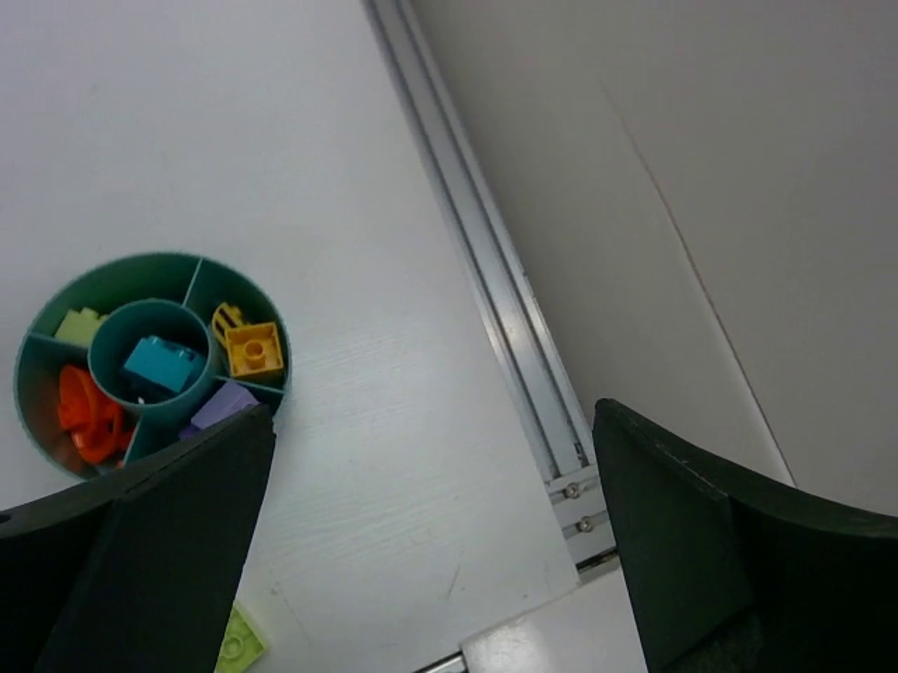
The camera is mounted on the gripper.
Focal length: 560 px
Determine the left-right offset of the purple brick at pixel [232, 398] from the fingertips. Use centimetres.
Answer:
Centering the tool tip on the purple brick at pixel [232, 398] calls for a sideways translation of 12.0 centimetres to the left.
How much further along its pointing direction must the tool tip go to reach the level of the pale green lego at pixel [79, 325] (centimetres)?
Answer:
Projected onto the approach axis, the distance from the fingertips to the pale green lego at pixel [79, 325] comes to 13.9 centimetres.
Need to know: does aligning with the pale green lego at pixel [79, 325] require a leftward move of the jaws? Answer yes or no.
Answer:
Yes.
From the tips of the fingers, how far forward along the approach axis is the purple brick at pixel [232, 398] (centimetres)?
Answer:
The along-axis distance from the fingertips to the purple brick at pixel [232, 398] works out to 9.7 centimetres.
